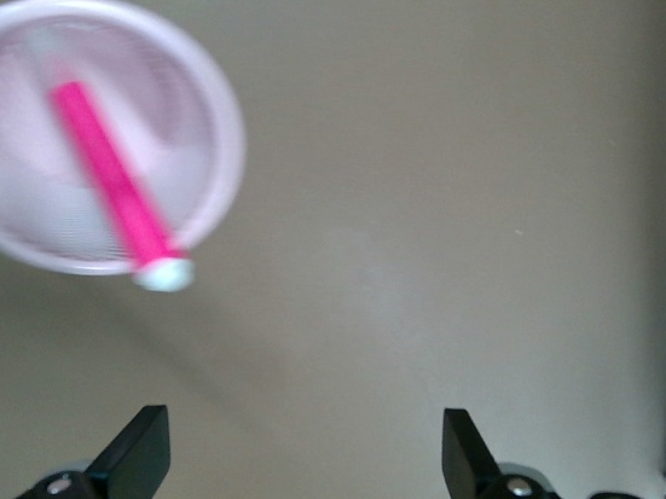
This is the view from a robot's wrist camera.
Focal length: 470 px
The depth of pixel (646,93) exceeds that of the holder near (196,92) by 23 cm.
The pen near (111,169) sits 19 cm from the camera.
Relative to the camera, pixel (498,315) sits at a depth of 46 cm.
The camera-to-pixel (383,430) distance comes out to 45 cm.
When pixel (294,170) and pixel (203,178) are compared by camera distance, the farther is pixel (294,170).
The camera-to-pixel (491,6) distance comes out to 32 cm.
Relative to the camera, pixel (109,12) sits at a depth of 18 cm.
